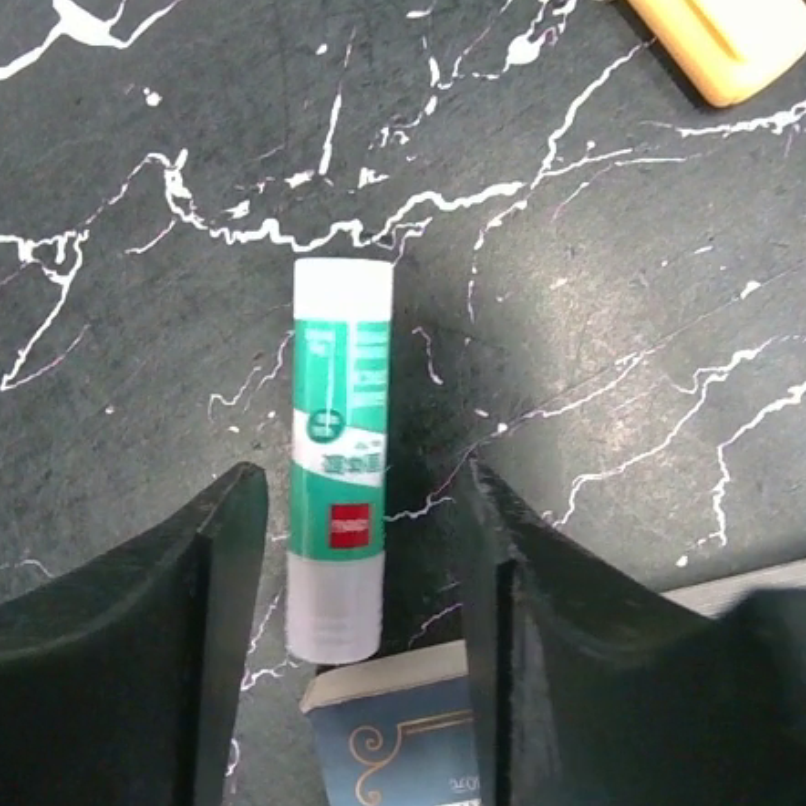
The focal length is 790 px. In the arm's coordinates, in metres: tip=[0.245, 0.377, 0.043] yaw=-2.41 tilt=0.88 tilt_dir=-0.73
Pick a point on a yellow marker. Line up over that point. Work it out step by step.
Yellow marker: at (723, 10)
Going straight down, the gripper lands at: (357, 480)
Error right in the picture ≈ 0.070 m
Error up in the picture ≈ 0.089 m
Picture right, in the arm's axes = (cos(yaw), sin(yaw)) = (cos(-2.41), sin(-2.41)) = (-0.744, -0.668)
Picture up, in the arm's axes = (-sin(yaw), cos(yaw)) = (0.668, -0.744)
Move = error right × picture right + error up × picture up = 0.070 × (-0.744, -0.668) + 0.089 × (0.668, -0.744) = (0.007, -0.113) m
Goal = tip + move = (0.245, 0.377) + (0.007, -0.113) = (0.252, 0.264) m
Length of the move = √(0.007² + (-0.113)²) = 0.113 m
Lined up before moving (within 0.02 m)? 0.113 ≥ 0.02, so no
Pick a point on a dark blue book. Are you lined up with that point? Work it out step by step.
Dark blue book: at (389, 708)
Going straight down, the gripper lands at: (357, 480)
Error right in the picture ≈ 0.005 m
Error up in the picture ≈ -0.047 m
Picture right, in the arm's axes = (cos(yaw), sin(yaw)) = (cos(-2.41), sin(-2.41)) = (-0.744, -0.668)
Picture up, in the arm's axes = (-sin(yaw), cos(yaw)) = (0.668, -0.744)
Move = error right × picture right + error up × picture up = 0.005 × (-0.744, -0.668) + (-0.047) × (0.668, -0.744) = (-0.035, 0.032) m
Goal = tip + move = (0.245, 0.377) + (-0.035, 0.032) = (0.210, 0.409) m
Length of the move = √((-0.035)² + 0.032²) = 0.047 m
Lined up (within 0.02 m)? 0.047 ≥ 0.02, so no
